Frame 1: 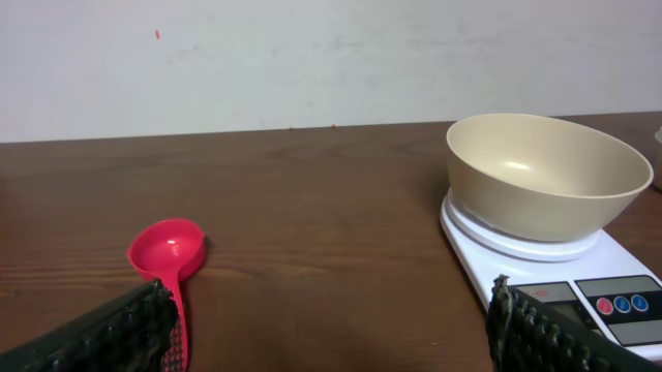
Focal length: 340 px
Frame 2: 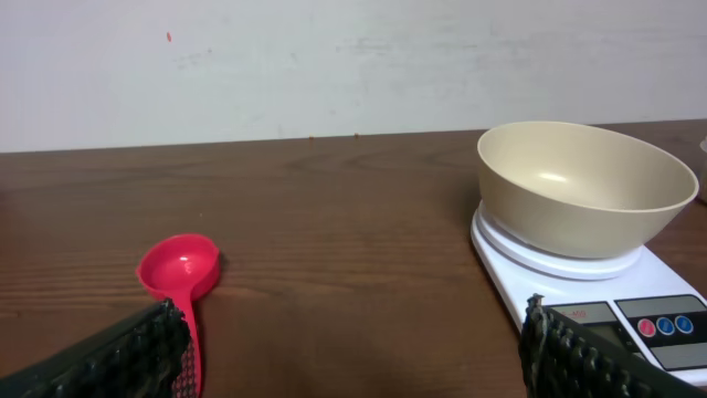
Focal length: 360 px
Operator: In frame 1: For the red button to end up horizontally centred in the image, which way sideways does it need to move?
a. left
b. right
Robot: a
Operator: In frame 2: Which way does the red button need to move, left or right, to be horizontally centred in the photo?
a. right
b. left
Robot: b
